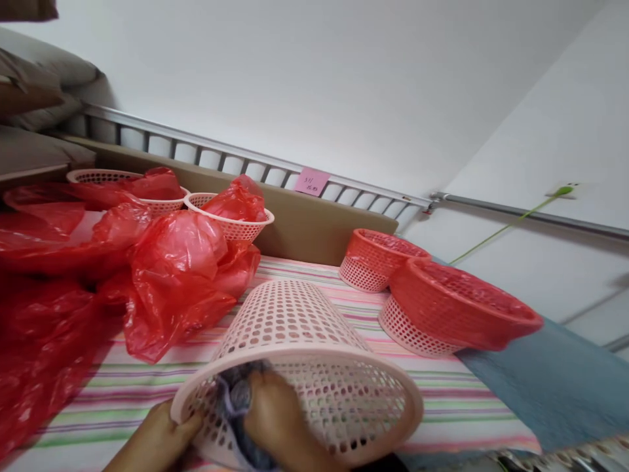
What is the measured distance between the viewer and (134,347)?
257 mm

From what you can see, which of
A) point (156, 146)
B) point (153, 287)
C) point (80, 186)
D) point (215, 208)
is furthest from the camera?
point (156, 146)

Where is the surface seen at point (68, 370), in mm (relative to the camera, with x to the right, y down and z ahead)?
(-360, 264, 248)

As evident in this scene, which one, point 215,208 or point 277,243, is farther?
point 277,243

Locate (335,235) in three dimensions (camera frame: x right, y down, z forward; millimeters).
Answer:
(87, -3, 971)

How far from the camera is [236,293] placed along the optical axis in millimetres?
482

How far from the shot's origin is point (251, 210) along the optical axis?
560 millimetres

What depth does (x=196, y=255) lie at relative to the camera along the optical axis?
1.136 feet

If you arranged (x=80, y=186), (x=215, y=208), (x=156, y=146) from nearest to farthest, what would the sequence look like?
(x=80, y=186), (x=215, y=208), (x=156, y=146)

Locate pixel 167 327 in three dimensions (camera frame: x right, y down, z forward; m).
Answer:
(-0.244, 0.203, 0.307)

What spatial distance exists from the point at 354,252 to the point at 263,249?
1.301ft

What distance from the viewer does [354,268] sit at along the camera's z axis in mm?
867

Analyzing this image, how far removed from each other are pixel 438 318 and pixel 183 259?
2.025 ft

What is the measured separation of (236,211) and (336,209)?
19.49 inches

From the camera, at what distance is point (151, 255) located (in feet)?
1.15

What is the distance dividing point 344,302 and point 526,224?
35.84 inches

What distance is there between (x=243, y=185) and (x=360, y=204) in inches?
29.46

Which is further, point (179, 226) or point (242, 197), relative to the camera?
point (242, 197)

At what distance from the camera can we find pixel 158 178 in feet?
1.71

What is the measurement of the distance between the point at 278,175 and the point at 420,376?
40.57 inches

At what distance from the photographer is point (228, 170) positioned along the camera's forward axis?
0.88m

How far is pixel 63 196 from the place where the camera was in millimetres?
359

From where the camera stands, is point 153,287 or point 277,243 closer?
point 153,287
